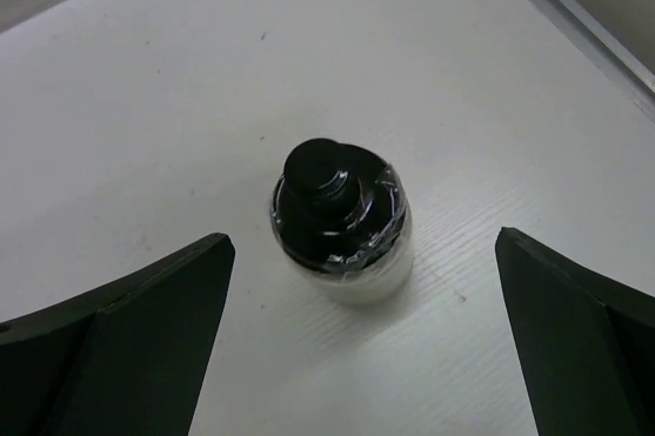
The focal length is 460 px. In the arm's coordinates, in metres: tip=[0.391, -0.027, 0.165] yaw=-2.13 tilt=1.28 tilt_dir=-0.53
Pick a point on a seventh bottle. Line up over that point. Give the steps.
Seventh bottle: at (341, 219)
Spot straight below the gripper: (379, 273)
Offset right in the image ≈ -0.011 m
Offset up in the image ≈ 0.016 m
Image right, in the arm's axes = (cos(yaw), sin(yaw)) = (cos(-2.13), sin(-2.13)) = (-0.531, -0.848)
Image up, in the arm's axes = (-sin(yaw), cos(yaw)) = (0.848, -0.531)
Move = offset right * image right + offset up * image up = -0.011 * (-0.531, -0.848) + 0.016 * (0.848, -0.531) = (0.019, 0.001) m
New position = tip + move = (0.391, -0.027) + (0.019, 0.001) = (0.410, -0.026) m
Distance to move = sqrt(0.019^2 + 0.001^2) = 0.019 m
Lined up to begin with (within 0.02 m)? 0.019 < 0.02, so yes
